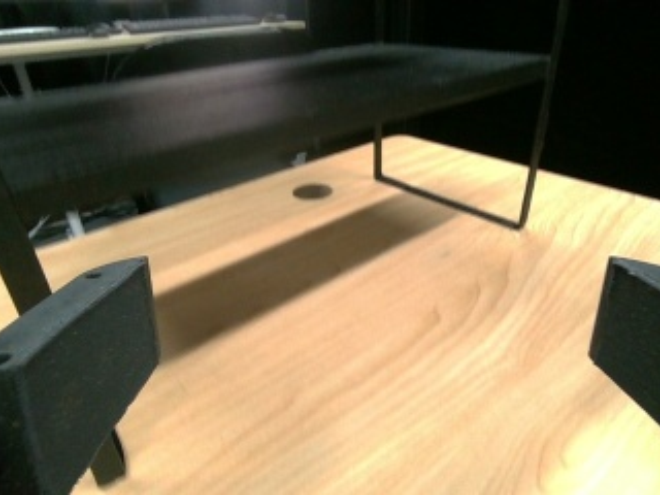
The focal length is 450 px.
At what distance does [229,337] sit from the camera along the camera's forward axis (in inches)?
8.86

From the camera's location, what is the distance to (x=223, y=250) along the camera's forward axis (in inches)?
11.78

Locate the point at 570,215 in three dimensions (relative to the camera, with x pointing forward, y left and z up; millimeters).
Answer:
(335, -180, 24)

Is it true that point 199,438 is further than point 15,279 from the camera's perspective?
Yes

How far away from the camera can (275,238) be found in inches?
12.29

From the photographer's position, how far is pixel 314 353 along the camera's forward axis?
0.213 meters

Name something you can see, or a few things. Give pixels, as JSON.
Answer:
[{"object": "black two-tier rack", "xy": [232, 93]}]

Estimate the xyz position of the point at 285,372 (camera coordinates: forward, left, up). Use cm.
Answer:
(20.3, 2.0, -5.7)

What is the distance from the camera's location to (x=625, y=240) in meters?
0.302

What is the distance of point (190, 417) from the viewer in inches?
7.18

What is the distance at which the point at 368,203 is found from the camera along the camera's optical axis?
0.360 metres

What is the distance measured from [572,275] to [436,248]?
0.268 ft

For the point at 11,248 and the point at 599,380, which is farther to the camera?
the point at 599,380

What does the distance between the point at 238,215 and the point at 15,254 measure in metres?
0.227

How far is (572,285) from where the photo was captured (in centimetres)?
25.8

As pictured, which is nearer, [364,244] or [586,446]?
[586,446]

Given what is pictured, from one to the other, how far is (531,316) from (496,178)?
20.0 centimetres
